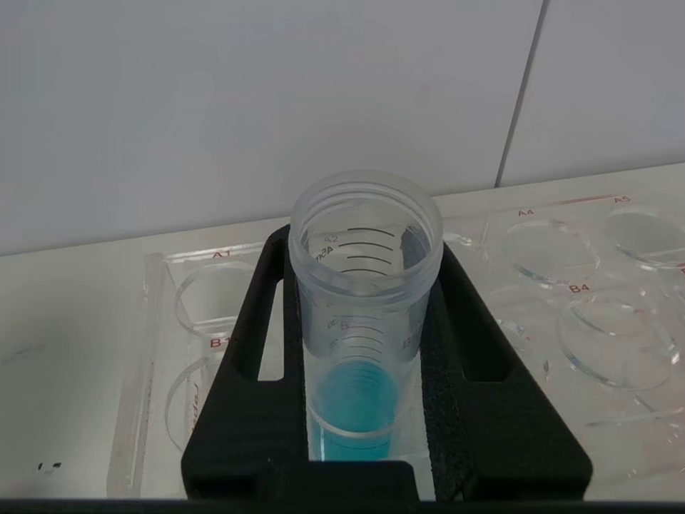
distance camera to the spot at pixel (5, 40)	7.2in
the spot at pixel (129, 328) z-depth	9.1in
viewer distance to the spot at pixel (658, 462)	6.9in
distance camera to the spot at pixel (668, 41)	9.9in
camera-to-spot at pixel (606, 75) distance	10.2in
measured depth of the spot at pixel (463, 63)	9.3in
distance from camera to the spot at pixel (183, 215)	10.6in
estimated 3D distance, the spot at pixel (5, 40) to the spot at pixel (668, 41)	12.7in
